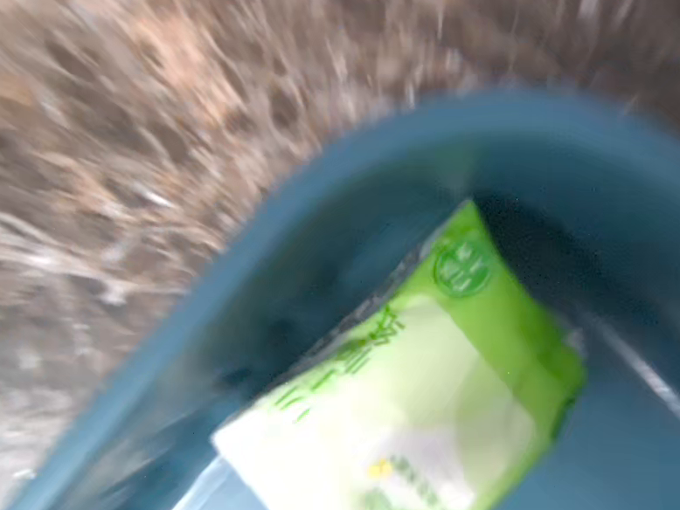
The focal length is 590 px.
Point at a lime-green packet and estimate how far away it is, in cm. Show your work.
Pixel: (381, 451)
Edge pixels: (343, 331), (499, 500)
Span in pixels = √((499 - 343)² + (500 - 331)²) = 230 px
Real span ≈ 4.6 cm
Distance from the camera = focal length × real span / span in pixels = 590 × 4.6 / 230 = 11.8 cm
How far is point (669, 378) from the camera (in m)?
0.152
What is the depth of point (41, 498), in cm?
9.1
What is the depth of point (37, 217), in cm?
15.2
